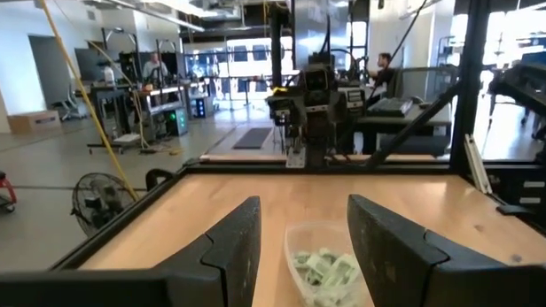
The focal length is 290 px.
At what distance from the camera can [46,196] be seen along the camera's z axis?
9.411 feet

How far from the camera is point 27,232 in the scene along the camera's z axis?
223.5 cm

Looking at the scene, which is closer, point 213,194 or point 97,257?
point 97,257

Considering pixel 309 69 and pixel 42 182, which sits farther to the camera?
pixel 42 182

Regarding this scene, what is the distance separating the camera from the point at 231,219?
83mm

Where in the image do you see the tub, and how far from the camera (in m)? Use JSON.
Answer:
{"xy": [326, 265], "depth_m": 0.381}

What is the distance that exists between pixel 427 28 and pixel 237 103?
3472 millimetres

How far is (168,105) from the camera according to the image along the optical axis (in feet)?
15.914

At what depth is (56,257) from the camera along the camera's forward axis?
1916 mm

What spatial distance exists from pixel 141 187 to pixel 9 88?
420.3 cm

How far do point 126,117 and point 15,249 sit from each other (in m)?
2.983

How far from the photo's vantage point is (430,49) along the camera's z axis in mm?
4521

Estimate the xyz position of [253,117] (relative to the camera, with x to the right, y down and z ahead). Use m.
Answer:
(-0.387, -0.706, 5.612)

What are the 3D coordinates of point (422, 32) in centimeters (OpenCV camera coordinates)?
(238.9, -194.1, 453.1)

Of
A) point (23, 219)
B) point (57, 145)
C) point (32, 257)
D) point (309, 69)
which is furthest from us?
point (57, 145)

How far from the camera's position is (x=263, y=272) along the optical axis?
0.405 m

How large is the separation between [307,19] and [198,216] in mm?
1051

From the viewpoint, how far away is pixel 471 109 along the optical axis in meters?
0.674
